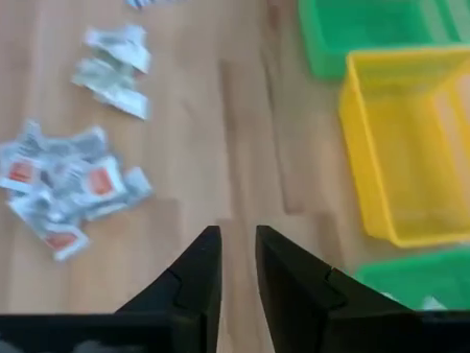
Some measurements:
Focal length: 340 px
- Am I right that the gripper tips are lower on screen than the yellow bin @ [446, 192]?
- yes
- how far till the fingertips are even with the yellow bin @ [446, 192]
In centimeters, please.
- 17.6 centimeters
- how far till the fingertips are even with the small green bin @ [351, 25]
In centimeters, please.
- 28.2 centimeters
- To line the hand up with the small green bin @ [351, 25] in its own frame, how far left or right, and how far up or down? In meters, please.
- right: 0.128 meters, up: 0.087 meters
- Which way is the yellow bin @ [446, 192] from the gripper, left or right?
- right
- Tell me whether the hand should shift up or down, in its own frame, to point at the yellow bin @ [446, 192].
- down
